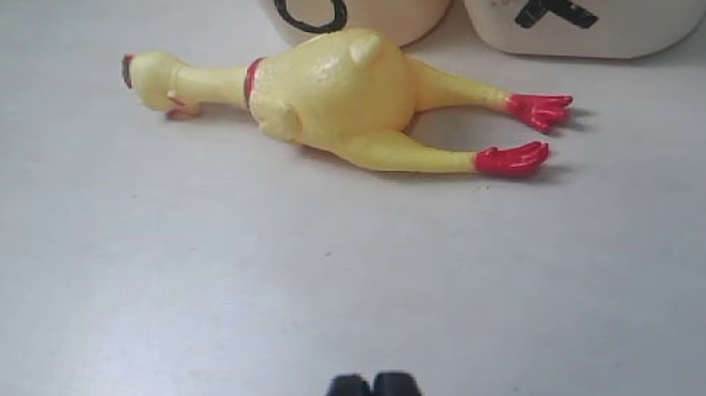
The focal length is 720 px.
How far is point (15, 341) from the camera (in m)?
0.52
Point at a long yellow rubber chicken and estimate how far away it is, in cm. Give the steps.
Pixel: (338, 95)
Edge pixels: (327, 153), (362, 29)
Span in pixels = sqrt((362 - 327)^2 + (153 - 29)^2) = 129 px
True span: about 8.4 cm
Depth = focal length * true span / span in pixels = 720 * 8.4 / 129 = 46.9 cm
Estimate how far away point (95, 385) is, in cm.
47.0
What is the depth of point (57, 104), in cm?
70.7
